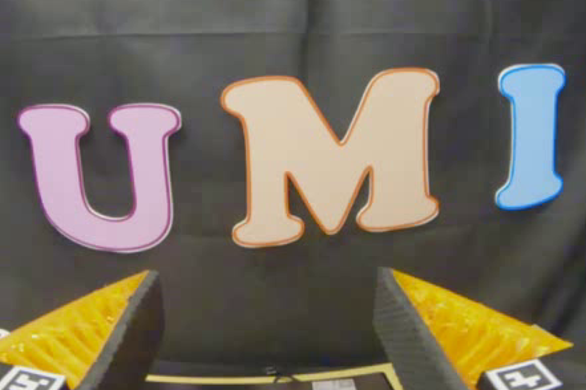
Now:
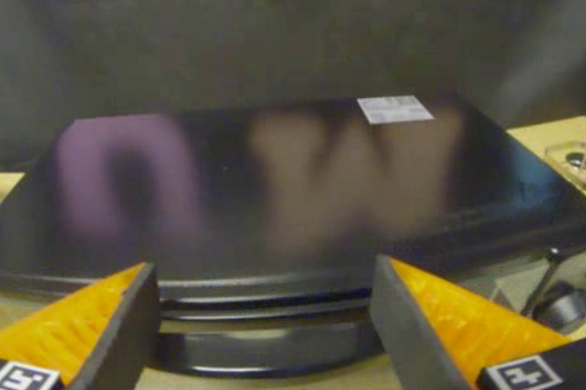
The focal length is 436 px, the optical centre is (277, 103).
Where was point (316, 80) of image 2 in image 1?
[300, 325]
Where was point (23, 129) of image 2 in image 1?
hidden
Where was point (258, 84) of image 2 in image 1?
[249, 334]
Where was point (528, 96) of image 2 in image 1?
hidden
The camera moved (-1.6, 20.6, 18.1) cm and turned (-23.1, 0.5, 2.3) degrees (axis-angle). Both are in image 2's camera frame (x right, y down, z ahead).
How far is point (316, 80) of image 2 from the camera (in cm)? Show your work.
Same point in image 1: (300, 325)
Lens distortion: too large to triangulate
Estimated depth ≈ 63.1 cm
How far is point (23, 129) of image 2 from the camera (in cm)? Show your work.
Same point in image 1: hidden, so can't triangulate
Estimated depth ≈ 64.5 cm
